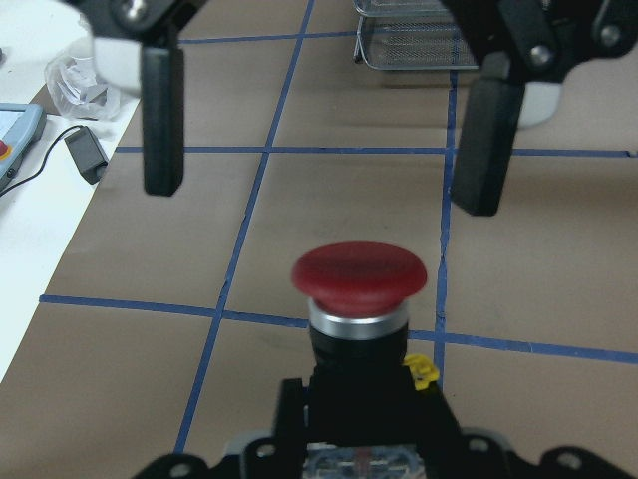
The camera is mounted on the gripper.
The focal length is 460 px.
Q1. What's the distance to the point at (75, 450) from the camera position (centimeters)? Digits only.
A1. 46.5

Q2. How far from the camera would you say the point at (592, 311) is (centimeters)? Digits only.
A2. 44.2

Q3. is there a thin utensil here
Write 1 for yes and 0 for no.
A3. 0

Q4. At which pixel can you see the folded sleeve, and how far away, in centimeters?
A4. no folded sleeve visible

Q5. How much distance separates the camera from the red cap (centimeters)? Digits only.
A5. 12.6

